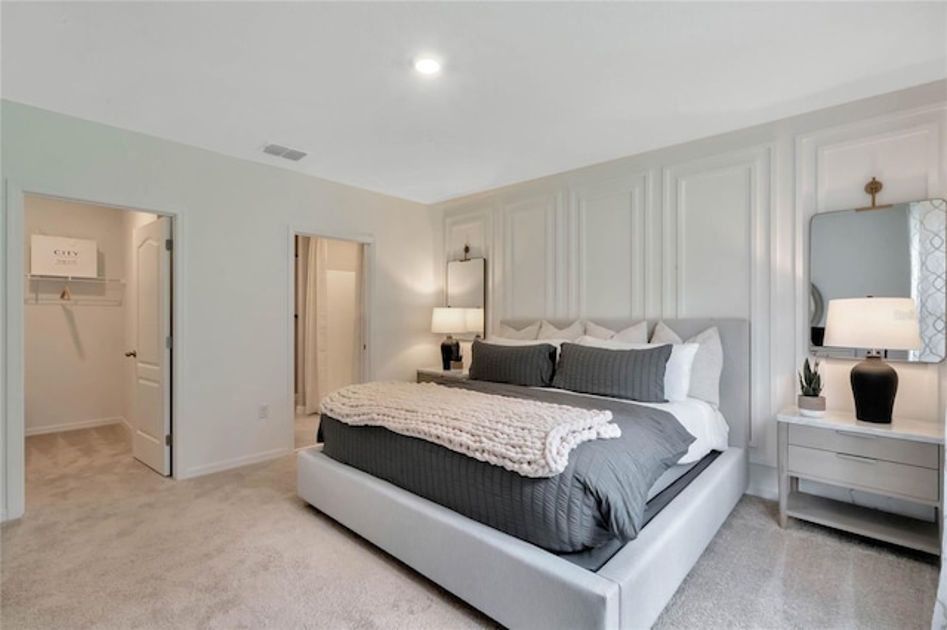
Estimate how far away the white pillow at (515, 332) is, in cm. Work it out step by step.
Opposite edges: (498, 331), (539, 330)
Real size ~ 37.0 cm
Size in pixels = sqrt((539 - 498)**2 + (331 - 330)**2) = 41 px
Focal length ~ 450 px
Distance = focal length * real size / size in pixels = 450 * 37.0 / 41 = 406.1 cm
